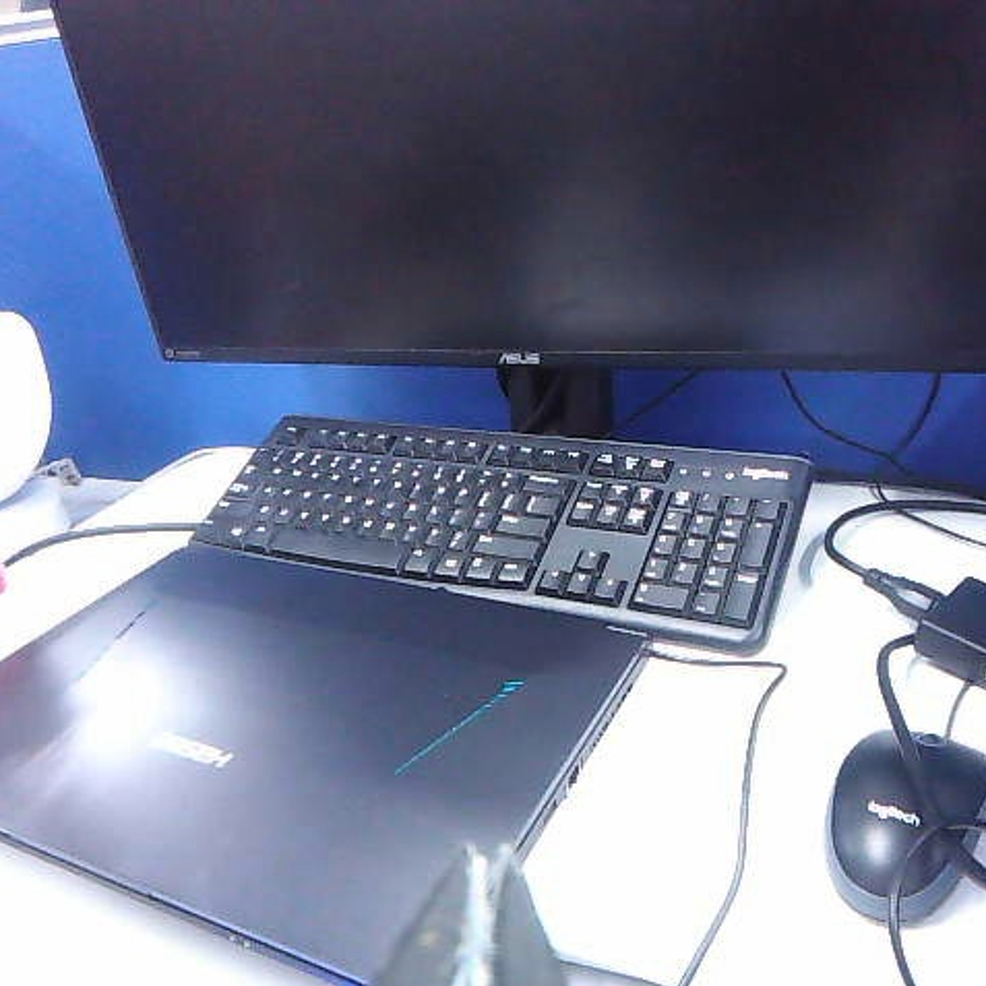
### What is the Euclidean distance from the gripper fingertips to the white logo at (883, 811) (centimeters)? Return JSON.
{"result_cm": 32.9}

